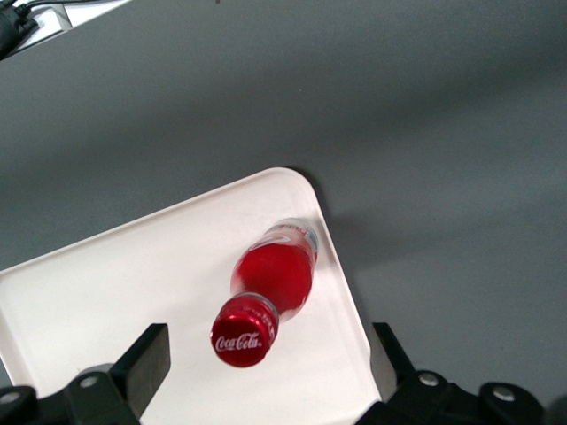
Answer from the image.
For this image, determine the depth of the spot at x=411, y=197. about 0.308 meters
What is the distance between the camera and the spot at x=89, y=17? about 0.321 meters
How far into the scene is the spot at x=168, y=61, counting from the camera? about 0.315 meters
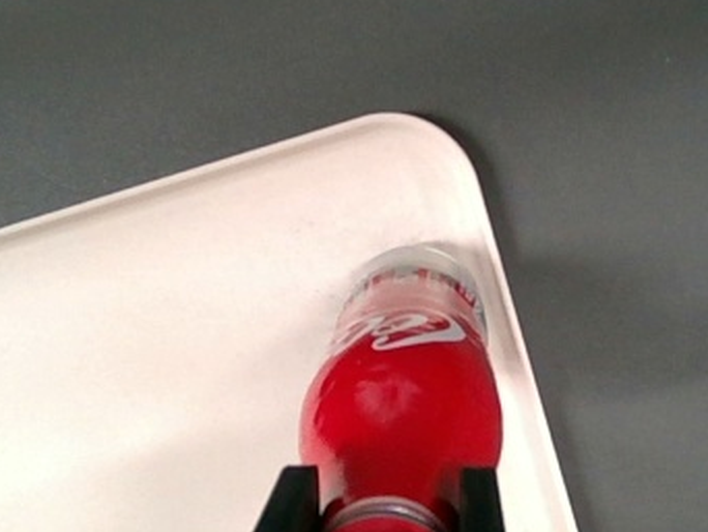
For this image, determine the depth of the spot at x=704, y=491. about 0.304 meters
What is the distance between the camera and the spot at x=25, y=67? about 0.323 meters
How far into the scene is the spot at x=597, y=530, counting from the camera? about 0.313 meters
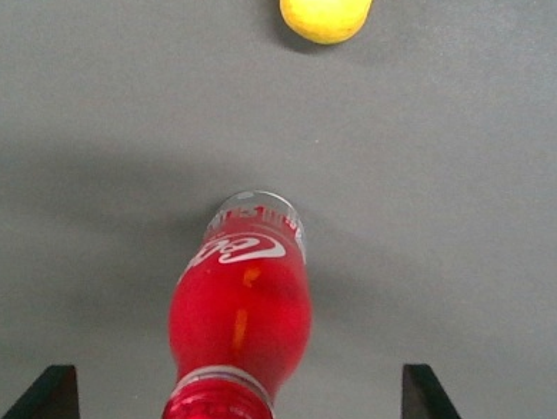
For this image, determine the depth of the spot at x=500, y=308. about 0.308 meters
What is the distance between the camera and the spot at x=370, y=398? about 0.320 meters
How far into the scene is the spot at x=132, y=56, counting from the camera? about 0.275 meters
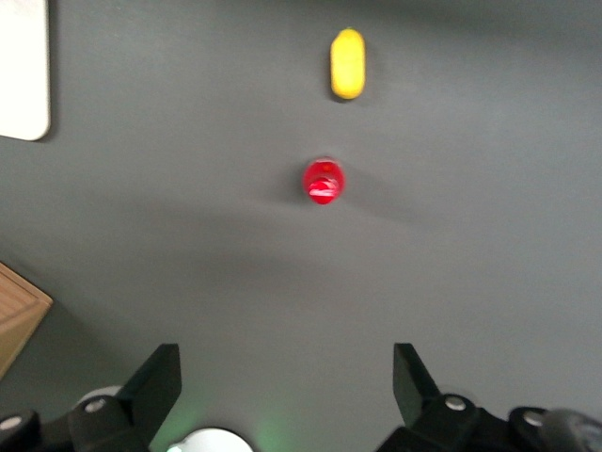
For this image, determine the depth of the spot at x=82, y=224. about 0.584 meters
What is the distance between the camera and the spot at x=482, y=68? about 0.499 meters
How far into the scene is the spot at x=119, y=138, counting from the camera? about 0.546 meters
